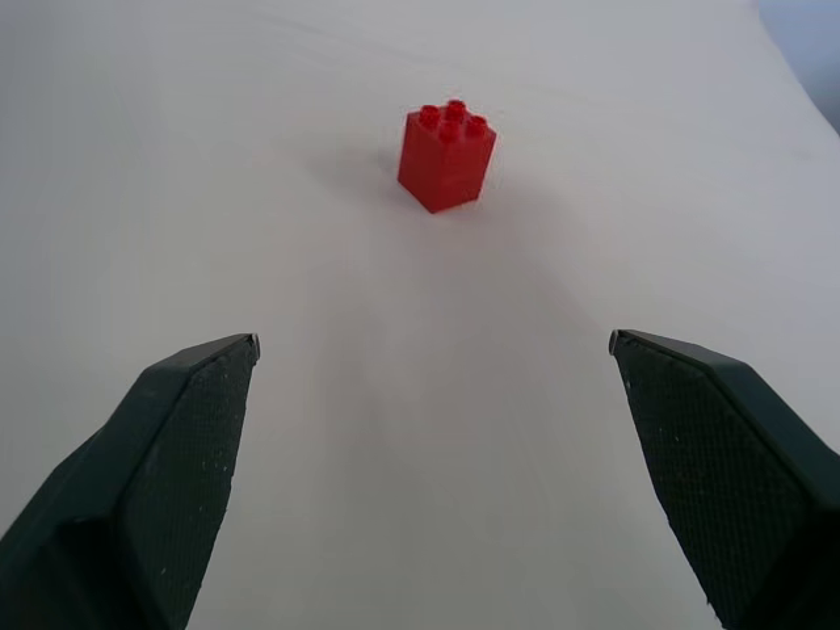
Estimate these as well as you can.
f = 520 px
the red cube grip opening	1.7 inches
